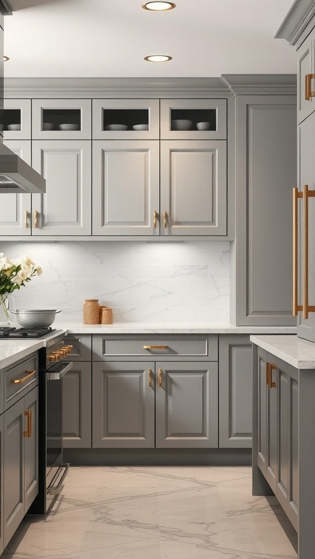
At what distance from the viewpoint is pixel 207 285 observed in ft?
15.6

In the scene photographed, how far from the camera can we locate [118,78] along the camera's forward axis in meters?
4.25

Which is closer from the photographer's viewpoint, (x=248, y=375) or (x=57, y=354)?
(x=57, y=354)

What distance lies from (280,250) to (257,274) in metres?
0.23

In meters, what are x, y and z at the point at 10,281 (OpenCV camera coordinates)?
(-0.83, 0.01, 3.42)

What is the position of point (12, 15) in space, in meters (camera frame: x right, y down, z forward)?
(-0.75, -1.37, 3.15)

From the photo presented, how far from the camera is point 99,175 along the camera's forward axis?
4352 millimetres

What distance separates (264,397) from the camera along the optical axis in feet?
10.7

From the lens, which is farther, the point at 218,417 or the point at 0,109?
the point at 218,417

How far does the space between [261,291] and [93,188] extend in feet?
4.62

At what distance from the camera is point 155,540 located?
2.90 metres

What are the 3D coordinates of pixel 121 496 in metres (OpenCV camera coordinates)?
(-0.21, 1.26, 3.50)

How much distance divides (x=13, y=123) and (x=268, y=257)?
210cm

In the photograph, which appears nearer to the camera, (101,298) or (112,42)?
(112,42)

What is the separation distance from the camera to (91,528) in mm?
3045

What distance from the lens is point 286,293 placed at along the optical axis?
4273mm

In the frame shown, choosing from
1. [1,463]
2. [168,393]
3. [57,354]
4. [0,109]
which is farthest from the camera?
[168,393]

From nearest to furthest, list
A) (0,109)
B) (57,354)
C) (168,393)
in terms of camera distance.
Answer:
(0,109) < (57,354) < (168,393)

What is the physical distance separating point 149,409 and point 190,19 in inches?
96.8

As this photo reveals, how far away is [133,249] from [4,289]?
149cm

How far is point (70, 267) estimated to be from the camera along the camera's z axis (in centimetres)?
473

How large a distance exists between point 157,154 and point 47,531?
8.56 feet

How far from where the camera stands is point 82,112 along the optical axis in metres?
4.36
